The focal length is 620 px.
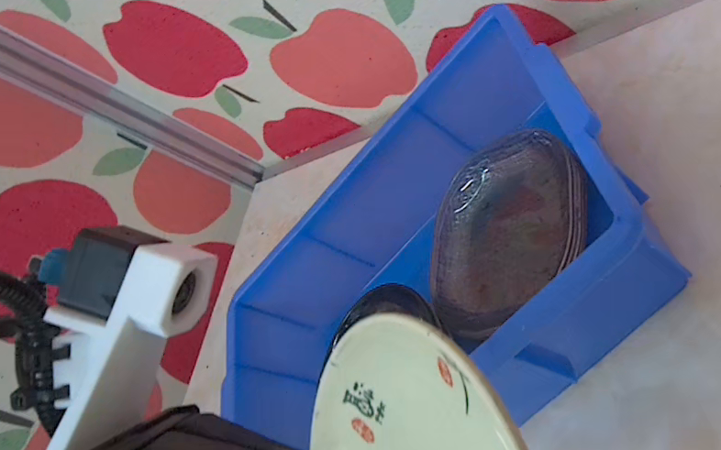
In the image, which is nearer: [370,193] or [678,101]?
[678,101]

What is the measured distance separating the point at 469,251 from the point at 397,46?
0.261 meters

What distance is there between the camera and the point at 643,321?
36.0cm

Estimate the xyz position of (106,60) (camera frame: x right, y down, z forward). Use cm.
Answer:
(-29.0, -19.1, 85.4)

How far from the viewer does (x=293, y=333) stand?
633 millimetres

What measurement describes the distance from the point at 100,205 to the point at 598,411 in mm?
728

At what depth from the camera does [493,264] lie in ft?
1.519

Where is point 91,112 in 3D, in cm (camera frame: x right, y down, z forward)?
(-32.7, -14.0, 91.5)

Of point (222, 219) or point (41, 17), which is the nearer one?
point (41, 17)

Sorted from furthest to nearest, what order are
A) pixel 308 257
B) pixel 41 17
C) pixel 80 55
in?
pixel 80 55
pixel 41 17
pixel 308 257

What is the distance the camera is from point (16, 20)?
82.9cm

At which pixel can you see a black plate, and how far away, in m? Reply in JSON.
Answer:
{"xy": [393, 295], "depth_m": 0.509}

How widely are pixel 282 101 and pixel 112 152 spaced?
0.834ft

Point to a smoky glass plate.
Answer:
[504, 226]

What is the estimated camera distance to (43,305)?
11.70 inches

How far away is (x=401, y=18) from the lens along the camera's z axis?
0.616 m

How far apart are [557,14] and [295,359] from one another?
15.23 inches

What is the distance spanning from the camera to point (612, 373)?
37.1 cm

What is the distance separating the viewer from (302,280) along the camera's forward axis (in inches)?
23.96
